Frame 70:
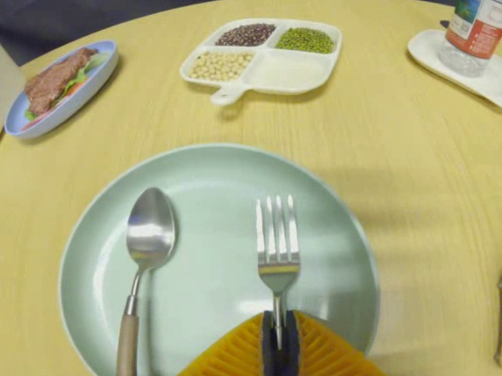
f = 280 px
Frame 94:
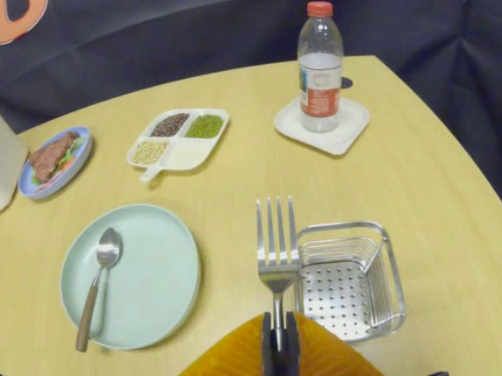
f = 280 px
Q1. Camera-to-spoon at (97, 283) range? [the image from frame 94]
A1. roughly 287 mm

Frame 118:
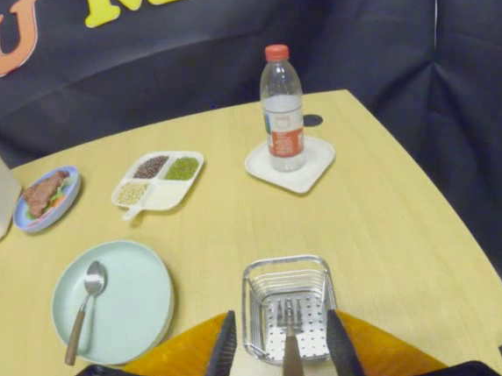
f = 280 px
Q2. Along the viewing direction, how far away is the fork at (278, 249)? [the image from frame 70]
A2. roughly 165 mm

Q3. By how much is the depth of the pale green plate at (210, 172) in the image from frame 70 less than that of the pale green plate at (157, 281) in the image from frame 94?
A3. 100 mm

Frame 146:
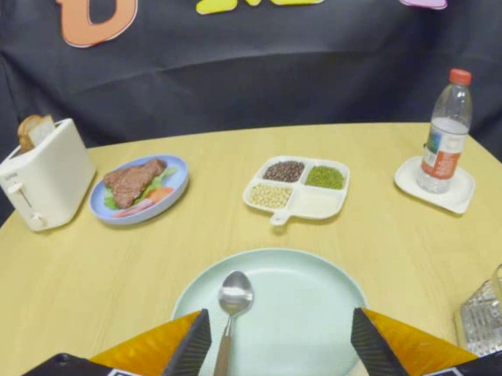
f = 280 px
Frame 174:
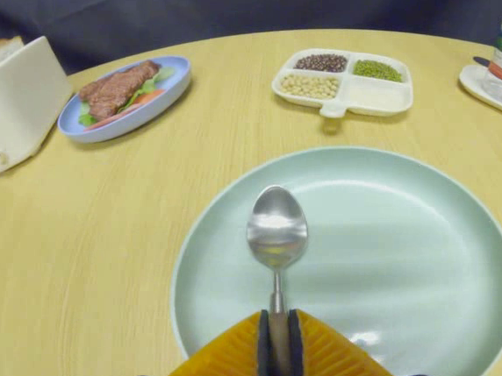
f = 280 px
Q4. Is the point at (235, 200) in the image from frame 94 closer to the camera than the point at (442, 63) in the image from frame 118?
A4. yes

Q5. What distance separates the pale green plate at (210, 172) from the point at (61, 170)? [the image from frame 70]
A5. roughly 182 mm

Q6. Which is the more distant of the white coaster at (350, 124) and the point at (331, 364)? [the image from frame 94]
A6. the white coaster at (350, 124)

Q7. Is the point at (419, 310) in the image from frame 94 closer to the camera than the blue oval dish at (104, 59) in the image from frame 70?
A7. yes

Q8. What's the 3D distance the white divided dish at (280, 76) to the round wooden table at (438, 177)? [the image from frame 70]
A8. roughly 175 mm

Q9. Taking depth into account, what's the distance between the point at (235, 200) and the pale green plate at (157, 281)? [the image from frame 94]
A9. roughly 156 mm

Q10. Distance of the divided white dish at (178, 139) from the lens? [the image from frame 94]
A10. roughly 460 mm

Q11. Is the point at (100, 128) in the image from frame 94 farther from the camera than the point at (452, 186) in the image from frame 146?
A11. yes

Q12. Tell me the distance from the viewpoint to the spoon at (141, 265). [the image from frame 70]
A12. roughly 170 mm

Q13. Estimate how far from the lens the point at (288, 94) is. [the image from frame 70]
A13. roughly 237 mm

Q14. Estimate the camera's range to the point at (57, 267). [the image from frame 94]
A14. roughly 334 mm

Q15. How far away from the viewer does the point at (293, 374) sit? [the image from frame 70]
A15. roughly 78 mm

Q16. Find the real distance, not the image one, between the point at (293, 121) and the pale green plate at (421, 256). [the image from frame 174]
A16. roughly 192 mm

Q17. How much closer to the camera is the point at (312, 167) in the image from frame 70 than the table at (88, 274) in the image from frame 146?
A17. 149 mm

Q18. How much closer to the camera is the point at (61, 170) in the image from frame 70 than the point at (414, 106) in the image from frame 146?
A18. 505 mm

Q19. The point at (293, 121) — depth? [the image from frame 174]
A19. roughly 278 mm

